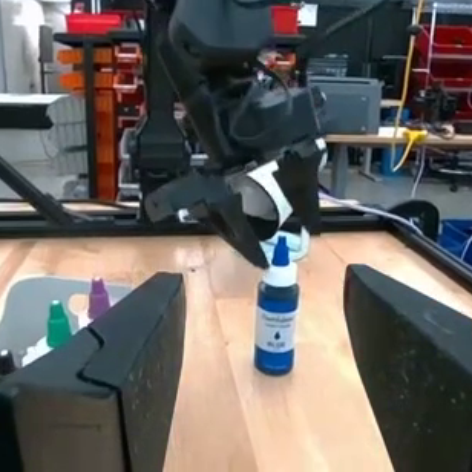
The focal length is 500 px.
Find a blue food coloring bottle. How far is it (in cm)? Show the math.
Position in the image: (279, 322)
Edges: (272, 374), (283, 232)
Span in pixels = √((283 − 272)² + (374 − 232)²) = 142 px
True span ≈ 11.7 cm
Distance = focal length × true span ÷ span in pixels = 500 × 11.7 ÷ 142 = 41.2 cm
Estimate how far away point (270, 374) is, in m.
0.401
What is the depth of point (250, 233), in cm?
38.4
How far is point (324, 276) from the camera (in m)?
0.584
